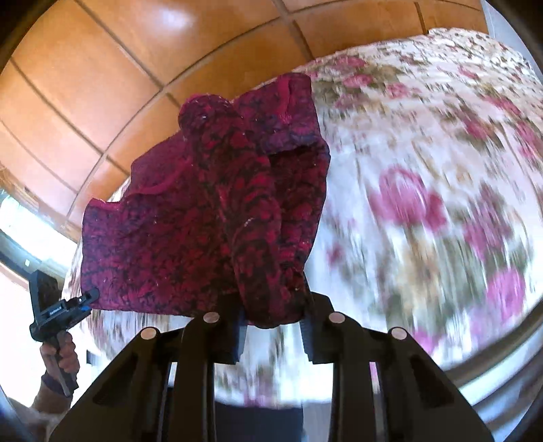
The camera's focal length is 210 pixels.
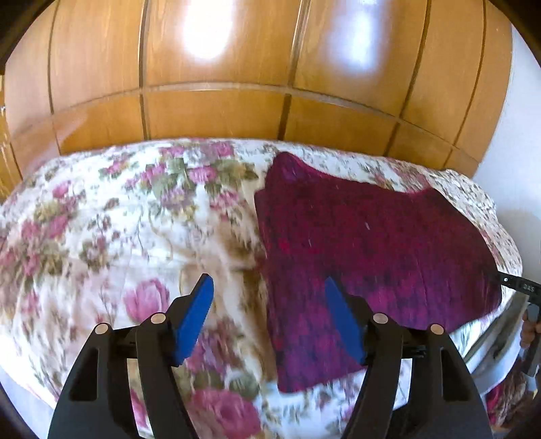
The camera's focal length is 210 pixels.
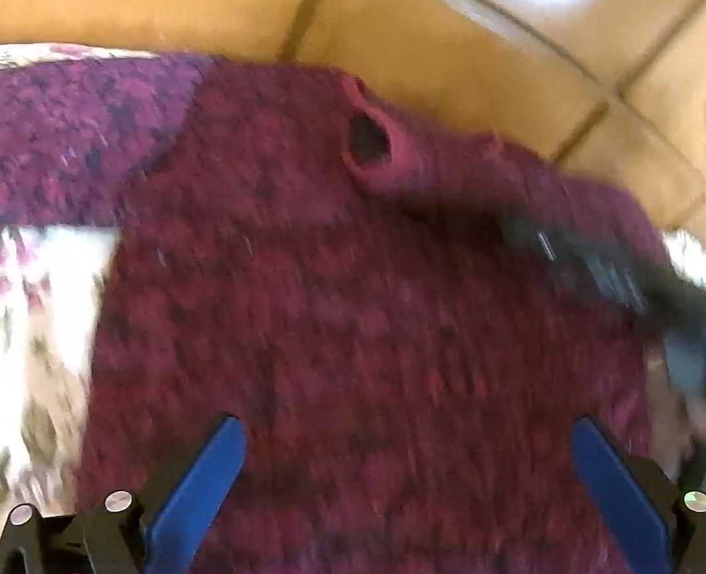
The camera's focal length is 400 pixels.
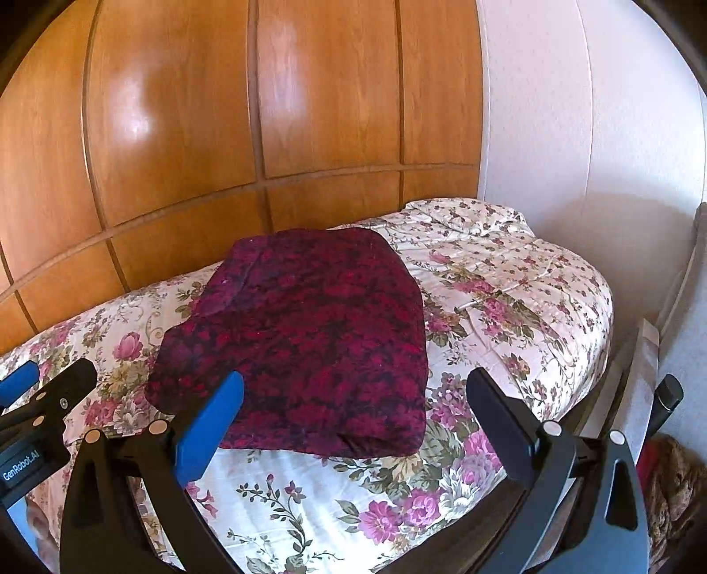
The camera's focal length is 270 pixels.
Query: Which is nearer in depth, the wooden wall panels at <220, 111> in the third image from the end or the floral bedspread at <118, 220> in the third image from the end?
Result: The floral bedspread is closer.
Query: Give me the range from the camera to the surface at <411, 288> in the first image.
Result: Roughly 11.5 centimeters.
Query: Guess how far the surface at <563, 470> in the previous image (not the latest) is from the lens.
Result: Around 18.4 centimeters.
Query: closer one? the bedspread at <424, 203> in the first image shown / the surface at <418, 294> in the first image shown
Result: The surface at <418, 294> in the first image shown is nearer the lens.
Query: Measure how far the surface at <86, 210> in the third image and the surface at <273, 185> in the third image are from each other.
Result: It comes to 10.8 centimeters.
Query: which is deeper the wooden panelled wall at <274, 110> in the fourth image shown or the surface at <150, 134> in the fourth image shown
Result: The wooden panelled wall at <274, 110> in the fourth image shown.
